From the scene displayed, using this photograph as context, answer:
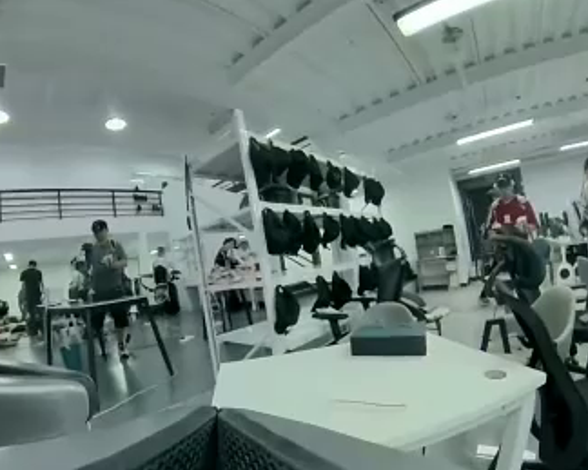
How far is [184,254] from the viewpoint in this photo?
6258mm

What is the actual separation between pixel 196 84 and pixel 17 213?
587.7cm

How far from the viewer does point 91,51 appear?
1.621 m

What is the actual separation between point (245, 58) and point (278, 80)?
0.626 m

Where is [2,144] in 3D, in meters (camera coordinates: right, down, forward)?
(-6.653, -2.542, 4.192)

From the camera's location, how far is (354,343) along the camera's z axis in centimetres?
92.0

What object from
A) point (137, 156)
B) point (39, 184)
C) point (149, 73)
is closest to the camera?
point (149, 73)

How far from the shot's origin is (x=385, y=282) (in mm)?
1690

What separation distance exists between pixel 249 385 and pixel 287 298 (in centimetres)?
72.8

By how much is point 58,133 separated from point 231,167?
602.0cm

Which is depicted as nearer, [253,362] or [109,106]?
[253,362]

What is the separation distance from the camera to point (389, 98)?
11.630ft

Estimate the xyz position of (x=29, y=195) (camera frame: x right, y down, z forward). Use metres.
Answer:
(-6.138, -1.218, 4.685)

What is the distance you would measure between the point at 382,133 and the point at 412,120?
53.8 centimetres

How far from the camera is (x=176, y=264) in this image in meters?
6.097

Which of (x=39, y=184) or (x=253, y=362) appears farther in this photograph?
(x=39, y=184)

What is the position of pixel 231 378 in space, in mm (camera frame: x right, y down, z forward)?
(-192, 477, 821)

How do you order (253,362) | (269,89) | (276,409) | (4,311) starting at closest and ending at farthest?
(276,409), (253,362), (269,89), (4,311)

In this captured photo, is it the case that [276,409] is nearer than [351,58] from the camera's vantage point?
Yes

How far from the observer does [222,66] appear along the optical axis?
2375mm

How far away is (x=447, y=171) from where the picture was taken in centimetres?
554.5

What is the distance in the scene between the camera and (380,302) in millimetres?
1678

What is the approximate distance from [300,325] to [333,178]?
1.173m
